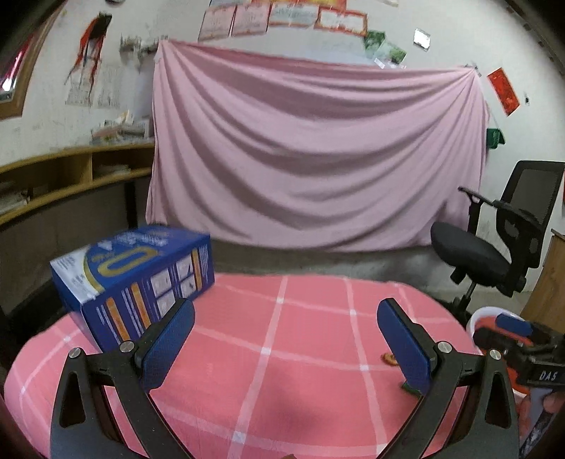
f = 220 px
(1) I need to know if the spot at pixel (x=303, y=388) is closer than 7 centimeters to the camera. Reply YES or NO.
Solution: NO
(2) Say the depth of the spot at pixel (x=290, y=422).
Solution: approx. 12.1 centimeters
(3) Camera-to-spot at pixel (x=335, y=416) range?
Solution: approx. 12.7 centimeters
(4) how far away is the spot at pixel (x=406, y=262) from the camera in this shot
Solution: approx. 111.9 centimeters
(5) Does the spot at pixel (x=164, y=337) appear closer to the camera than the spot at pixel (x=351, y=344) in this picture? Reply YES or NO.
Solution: YES
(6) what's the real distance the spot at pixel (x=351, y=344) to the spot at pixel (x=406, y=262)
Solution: approx. 110.4 centimeters
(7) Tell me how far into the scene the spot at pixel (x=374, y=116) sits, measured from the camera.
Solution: approx. 84.6 centimeters
